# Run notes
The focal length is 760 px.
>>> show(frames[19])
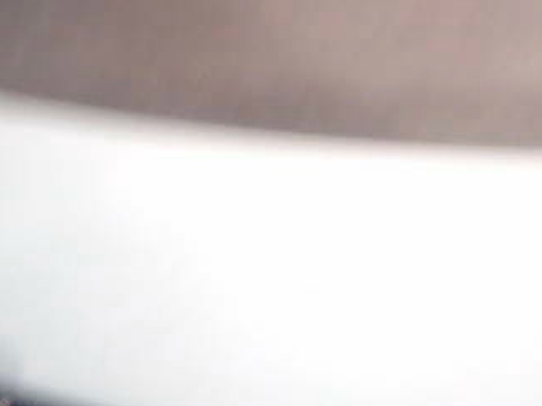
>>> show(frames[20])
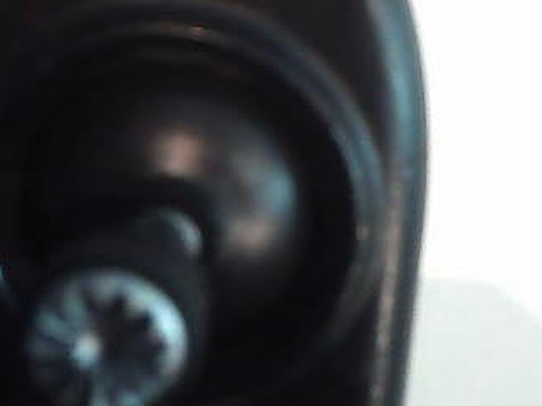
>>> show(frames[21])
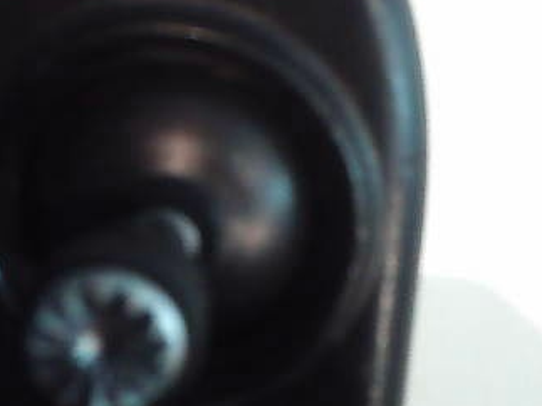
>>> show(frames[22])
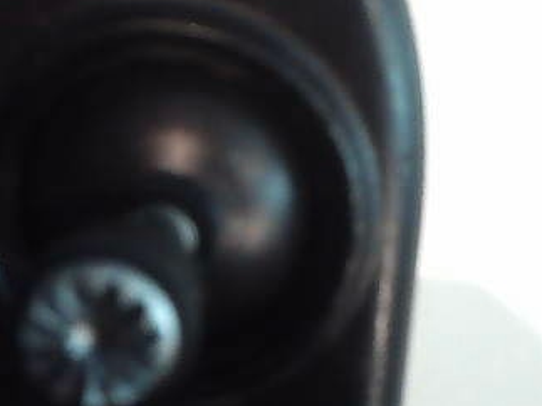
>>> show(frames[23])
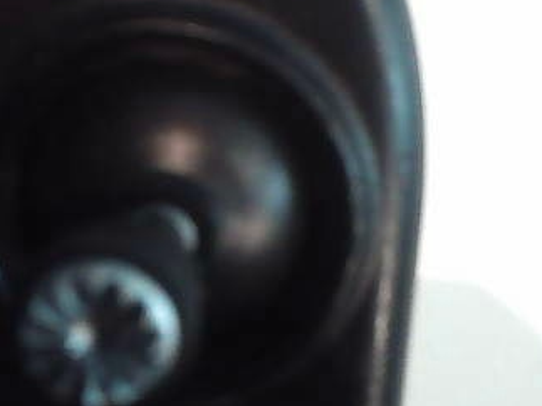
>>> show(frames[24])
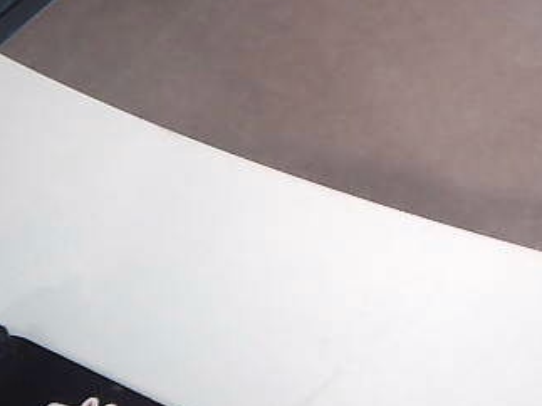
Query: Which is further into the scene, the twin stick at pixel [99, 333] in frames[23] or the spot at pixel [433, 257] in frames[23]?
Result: spot at pixel [433, 257] in frames[23]
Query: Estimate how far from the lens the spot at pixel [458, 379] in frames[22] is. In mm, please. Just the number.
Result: 112
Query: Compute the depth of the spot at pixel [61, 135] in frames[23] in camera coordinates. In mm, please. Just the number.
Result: 62
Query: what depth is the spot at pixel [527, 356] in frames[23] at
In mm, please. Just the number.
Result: 110
